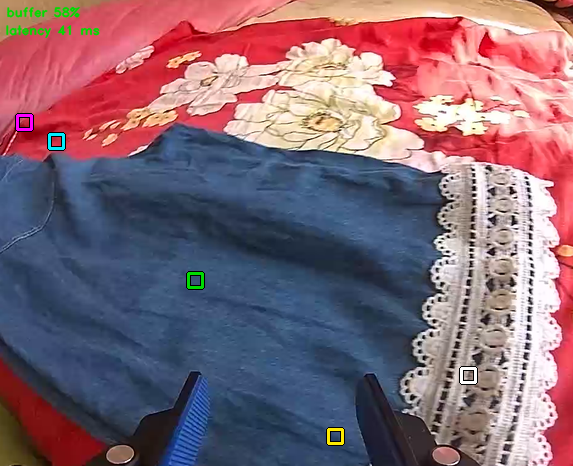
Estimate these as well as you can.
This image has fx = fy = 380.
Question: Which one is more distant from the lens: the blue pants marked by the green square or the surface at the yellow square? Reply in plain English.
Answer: Out of the blue pants marked by the green square and the surface at the yellow square, the one further from the camera is the blue pants marked by the green square.

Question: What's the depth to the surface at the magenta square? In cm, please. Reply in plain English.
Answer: The range from the camera to the surface at the magenta square is 50.1 cm.

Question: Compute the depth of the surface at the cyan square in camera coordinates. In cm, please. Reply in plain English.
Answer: From where the picture was taken, the surface at the cyan square is about 44.7 cm away.

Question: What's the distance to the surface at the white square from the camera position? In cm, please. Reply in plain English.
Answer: From the look of it, the surface at the white square is 13.3 cm from the camera.

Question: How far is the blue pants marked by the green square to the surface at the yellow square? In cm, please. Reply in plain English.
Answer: The 3D distance between the blue pants marked by the green square and the surface at the yellow square comes to 11.3 cm.

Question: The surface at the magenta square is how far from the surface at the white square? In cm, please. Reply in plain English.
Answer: In the real scene, the surface at the white square and the surface at the magenta square are separated by 68.2 cm, point to point.

